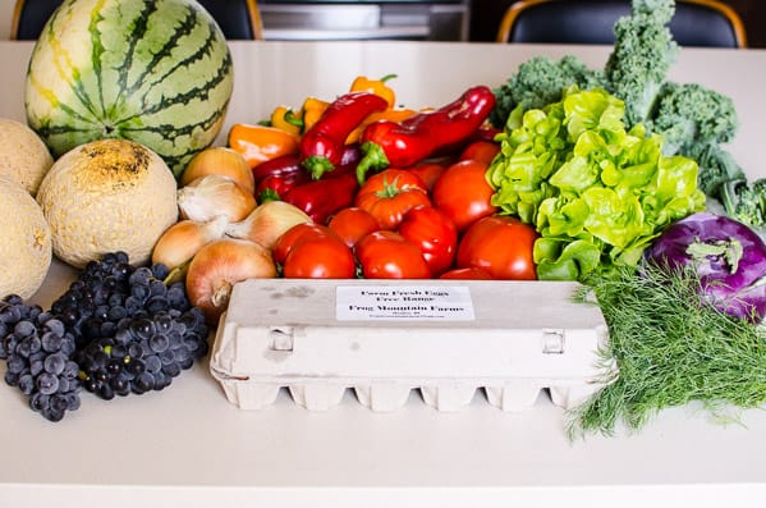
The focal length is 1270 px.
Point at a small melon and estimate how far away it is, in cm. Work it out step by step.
Pixel: (108, 201)
Endpoints: (46, 218), (174, 182)
Apparent size = √((174 − 46)² + (218 − 182)²) = 133 px
True size ≈ 11.1 cm
Depth = focal length × true size / apparent size = 1270 × 11.1 / 133 = 106.0 cm
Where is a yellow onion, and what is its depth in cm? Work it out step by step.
Pixel: (225, 273)
Endpoints: (189, 300), (262, 246)
Apparent size = √((262 − 189)² + (300 − 246)²) = 91 px
True size ≈ 7.4 cm
Depth = focal length × true size / apparent size = 1270 × 7.4 / 91 = 103.3 cm
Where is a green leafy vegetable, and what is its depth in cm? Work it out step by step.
Pixel: (590, 184)
Endpoints: (503, 146), (679, 218)
Apparent size = √((679 − 503)² + (218 − 146)²) = 190 px
True size ≈ 16.4 cm
Depth = focal length × true size / apparent size = 1270 × 16.4 / 190 = 109.6 cm
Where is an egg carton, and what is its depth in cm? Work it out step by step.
Pixel: (409, 344)
Endpoints: (214, 344), (605, 344)
Apparent size = 605 − 214 = 391 px
True size ≈ 29.6 cm
Depth = focal length × true size / apparent size = 1270 × 29.6 / 391 = 96.1 cm
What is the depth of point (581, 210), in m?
1.07
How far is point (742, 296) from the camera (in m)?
1.00
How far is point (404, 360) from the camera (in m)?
0.96
